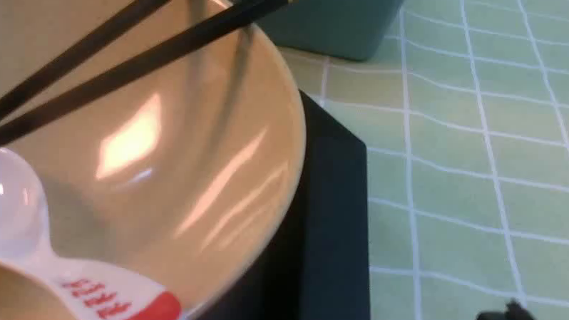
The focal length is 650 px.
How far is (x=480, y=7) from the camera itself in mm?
427

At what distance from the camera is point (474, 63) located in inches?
14.60

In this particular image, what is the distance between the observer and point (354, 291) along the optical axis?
0.204m

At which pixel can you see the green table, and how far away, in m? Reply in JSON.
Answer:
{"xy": [542, 155], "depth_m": 0.310}

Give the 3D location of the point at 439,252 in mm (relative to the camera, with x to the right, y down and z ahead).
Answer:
(64, 38, 261)

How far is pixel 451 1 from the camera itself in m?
0.430

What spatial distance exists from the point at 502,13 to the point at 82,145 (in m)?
0.290

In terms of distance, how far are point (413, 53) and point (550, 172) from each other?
11.2 centimetres

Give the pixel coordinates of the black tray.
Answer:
[329,241]

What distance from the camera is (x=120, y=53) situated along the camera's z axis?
0.811 feet

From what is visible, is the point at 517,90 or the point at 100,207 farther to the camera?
the point at 517,90

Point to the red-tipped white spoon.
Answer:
(107, 302)

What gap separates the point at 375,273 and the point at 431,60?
0.535 feet

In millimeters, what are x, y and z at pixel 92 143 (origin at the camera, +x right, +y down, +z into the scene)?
(-73, -6, 254)

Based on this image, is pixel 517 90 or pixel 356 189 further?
pixel 517 90

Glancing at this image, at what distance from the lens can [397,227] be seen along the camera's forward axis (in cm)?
27.1

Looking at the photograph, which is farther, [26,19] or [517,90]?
[517,90]

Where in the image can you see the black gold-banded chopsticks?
(186,42)

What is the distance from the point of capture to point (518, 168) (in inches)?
11.92

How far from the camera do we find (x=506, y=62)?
0.373 m

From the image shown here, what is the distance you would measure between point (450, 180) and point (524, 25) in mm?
169
